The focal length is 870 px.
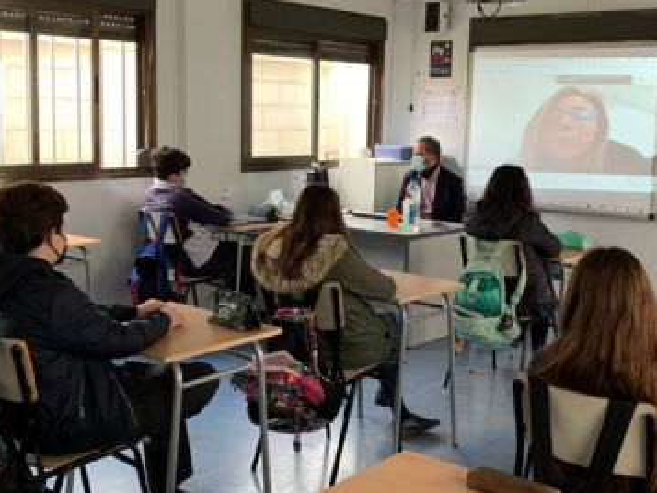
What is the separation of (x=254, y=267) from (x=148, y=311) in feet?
1.81

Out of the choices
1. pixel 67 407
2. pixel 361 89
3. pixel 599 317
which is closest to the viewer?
pixel 599 317

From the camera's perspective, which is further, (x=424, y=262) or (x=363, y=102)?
(x=363, y=102)

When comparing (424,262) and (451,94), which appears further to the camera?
(451,94)

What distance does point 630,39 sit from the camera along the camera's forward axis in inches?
254

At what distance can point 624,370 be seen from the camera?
6.28 feet

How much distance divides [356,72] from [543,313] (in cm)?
378

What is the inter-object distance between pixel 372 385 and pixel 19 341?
2.94m

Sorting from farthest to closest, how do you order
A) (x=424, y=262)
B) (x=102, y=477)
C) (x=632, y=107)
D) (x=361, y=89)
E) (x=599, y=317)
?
1. (x=361, y=89)
2. (x=632, y=107)
3. (x=424, y=262)
4. (x=102, y=477)
5. (x=599, y=317)

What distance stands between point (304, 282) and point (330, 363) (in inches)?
13.2

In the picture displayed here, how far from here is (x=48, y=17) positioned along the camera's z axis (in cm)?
543

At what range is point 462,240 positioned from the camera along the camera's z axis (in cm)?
485

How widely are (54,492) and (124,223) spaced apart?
345 centimetres

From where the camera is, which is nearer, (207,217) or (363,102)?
(207,217)

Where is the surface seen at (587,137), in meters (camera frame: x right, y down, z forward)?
(2.05, -0.86, 6.81)

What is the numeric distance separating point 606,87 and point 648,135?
501 millimetres

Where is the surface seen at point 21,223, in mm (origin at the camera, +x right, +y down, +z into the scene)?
(-899, -68, 2603)

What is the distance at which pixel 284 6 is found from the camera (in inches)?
265

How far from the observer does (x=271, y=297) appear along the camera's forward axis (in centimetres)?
377

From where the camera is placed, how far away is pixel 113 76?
591 centimetres

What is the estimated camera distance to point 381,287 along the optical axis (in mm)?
3466

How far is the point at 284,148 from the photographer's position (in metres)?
7.13

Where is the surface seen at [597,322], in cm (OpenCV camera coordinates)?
(61, 17, 196)
